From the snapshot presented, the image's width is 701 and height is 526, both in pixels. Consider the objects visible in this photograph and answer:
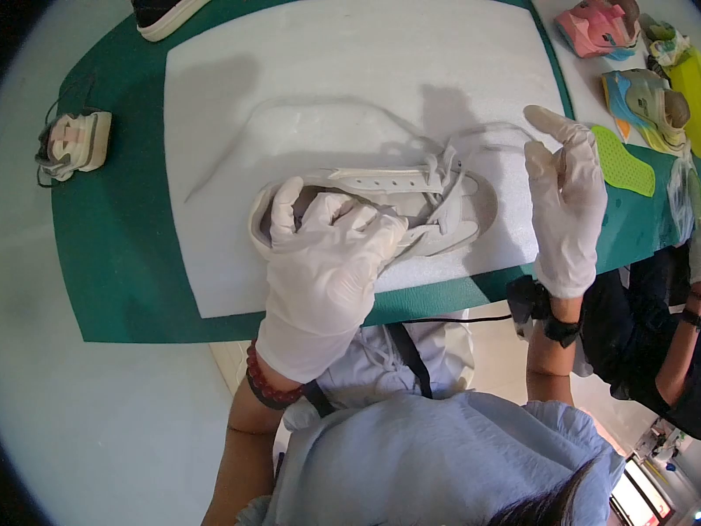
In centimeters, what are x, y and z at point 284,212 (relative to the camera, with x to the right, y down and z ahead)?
(-4.8, -3.6, 18.9)

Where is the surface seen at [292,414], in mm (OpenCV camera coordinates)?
(-103, 254, 396)

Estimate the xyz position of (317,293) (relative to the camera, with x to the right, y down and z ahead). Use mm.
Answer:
(-21, 19, 167)

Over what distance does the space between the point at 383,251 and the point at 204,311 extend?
0.819 feet

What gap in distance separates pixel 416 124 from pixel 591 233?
195 mm

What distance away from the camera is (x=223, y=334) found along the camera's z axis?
317 millimetres

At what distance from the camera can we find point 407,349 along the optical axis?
407 mm

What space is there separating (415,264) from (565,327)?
0.17 metres

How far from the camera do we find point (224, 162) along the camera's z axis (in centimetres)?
25.0

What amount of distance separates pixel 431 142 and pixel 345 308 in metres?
0.19

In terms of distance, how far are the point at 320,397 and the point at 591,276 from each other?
0.38m

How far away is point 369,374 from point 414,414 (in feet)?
0.48

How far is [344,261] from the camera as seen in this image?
16.2 centimetres

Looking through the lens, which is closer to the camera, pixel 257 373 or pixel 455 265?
pixel 257 373

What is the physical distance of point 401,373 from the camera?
37.1 cm

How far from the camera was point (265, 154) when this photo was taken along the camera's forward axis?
253mm

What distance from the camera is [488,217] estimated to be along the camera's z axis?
9.17 inches

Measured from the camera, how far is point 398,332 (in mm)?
434

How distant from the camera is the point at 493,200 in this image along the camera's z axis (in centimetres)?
22.8
